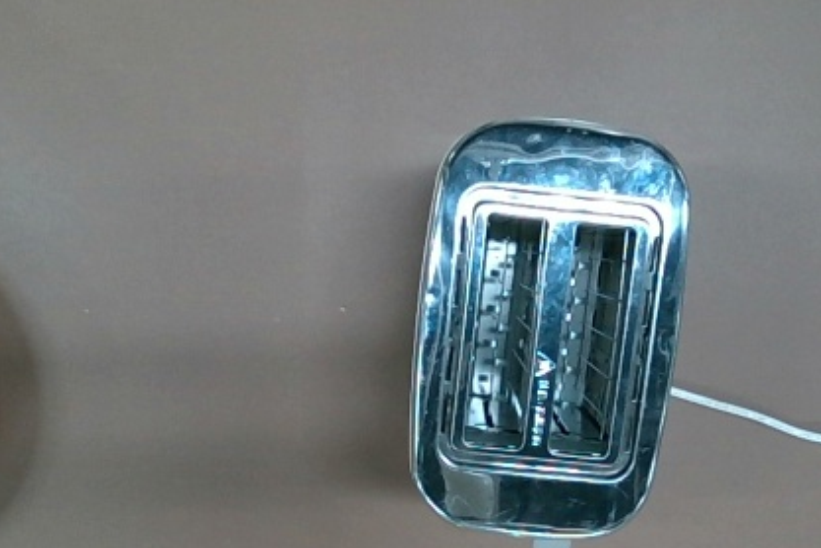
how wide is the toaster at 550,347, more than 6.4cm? Yes
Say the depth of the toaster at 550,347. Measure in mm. 448mm
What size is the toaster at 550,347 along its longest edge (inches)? 9.7in
